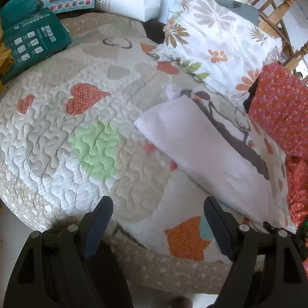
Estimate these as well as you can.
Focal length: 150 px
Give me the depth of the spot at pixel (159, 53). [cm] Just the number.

42.5

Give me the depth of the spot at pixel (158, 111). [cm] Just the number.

29.6

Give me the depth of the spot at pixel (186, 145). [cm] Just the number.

29.2

